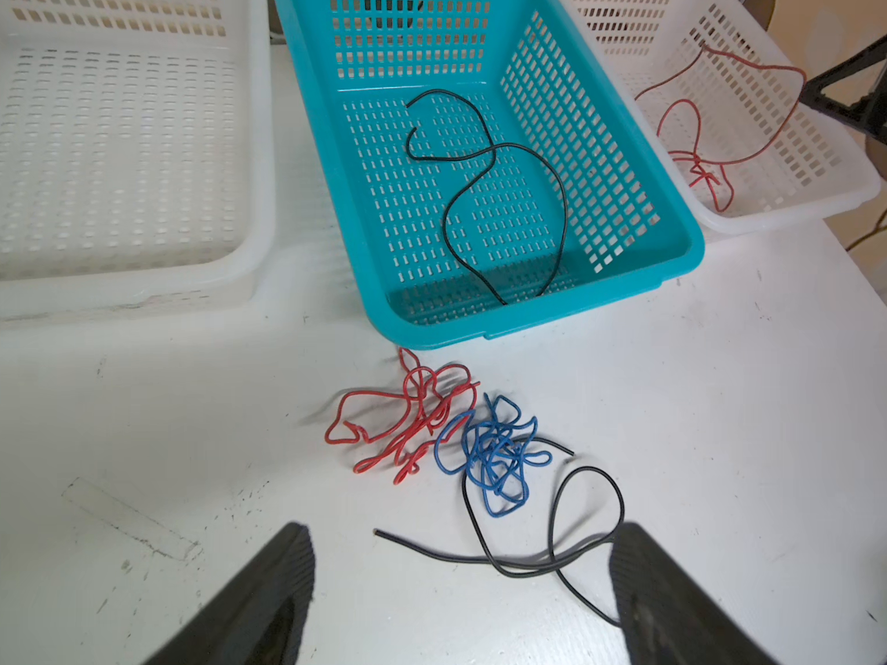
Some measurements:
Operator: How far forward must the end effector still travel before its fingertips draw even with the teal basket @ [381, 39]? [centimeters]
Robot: 41.0
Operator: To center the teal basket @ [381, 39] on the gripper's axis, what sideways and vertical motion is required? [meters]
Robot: 0.083 left, 0.152 up
